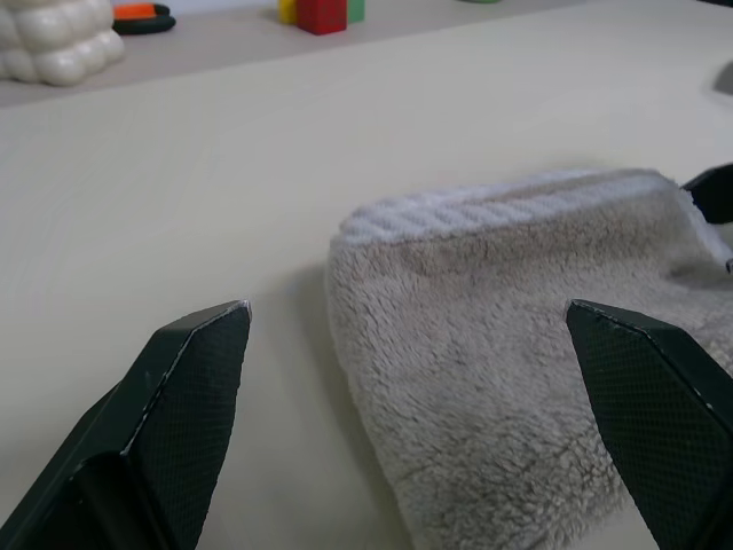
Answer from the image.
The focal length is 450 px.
Measure the straight-line distance from pixel (228,309) to pixel (94,472). (in m) Format: JSON -> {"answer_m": 0.041}
Measure the straight-line distance from pixel (308,507) to pixel (675,265). (in m) Format: JSON -> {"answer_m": 0.166}
Measure the straight-line distance from pixel (573,235) to pixel (479,356). (in m) Format: JSON -> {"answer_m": 0.071}
Work out how far pixel (94,472) is from the camera's viewpoint. (in m) Format: JSON -> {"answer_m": 0.055}
Depth check: is pixel (308,507) in front of pixel (479,356) from the camera's point of view? Format: JSON -> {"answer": true}
Find which of pixel (228,309) and pixel (573,235) lies farther from the camera. Format: JSON -> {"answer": "pixel (573,235)"}
Pixel (227,362) and pixel (675,265): which of them is farther from the lens? Format: JSON -> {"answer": "pixel (675,265)"}
